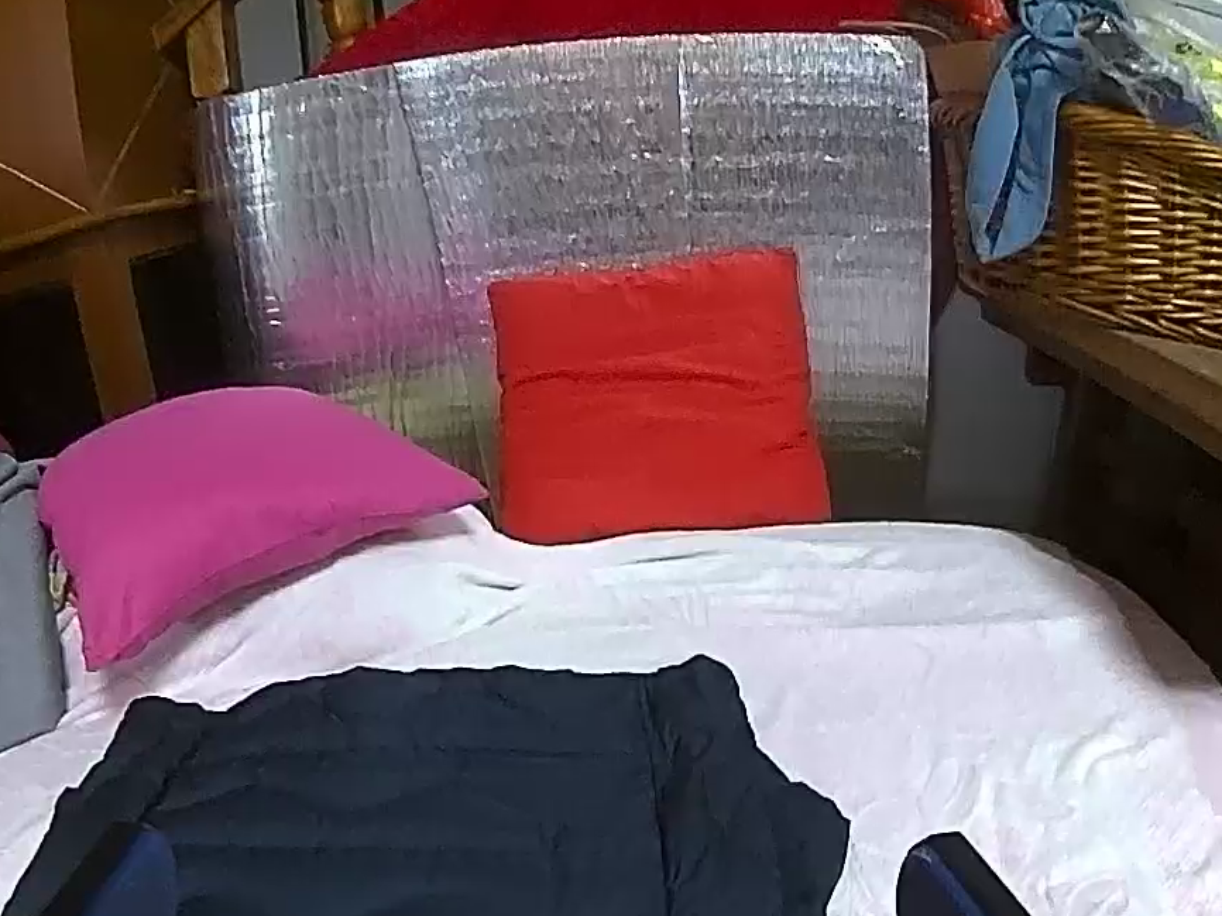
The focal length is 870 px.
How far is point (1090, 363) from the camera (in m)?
0.712
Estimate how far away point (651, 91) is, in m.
0.939
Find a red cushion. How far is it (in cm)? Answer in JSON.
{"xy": [655, 386], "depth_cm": 97.6}
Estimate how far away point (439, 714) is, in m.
0.537
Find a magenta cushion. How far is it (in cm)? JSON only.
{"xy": [230, 484], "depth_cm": 72.4}
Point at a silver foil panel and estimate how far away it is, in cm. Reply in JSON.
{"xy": [586, 144], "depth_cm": 98.5}
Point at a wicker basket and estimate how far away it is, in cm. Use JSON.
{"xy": [1147, 232], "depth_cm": 57.9}
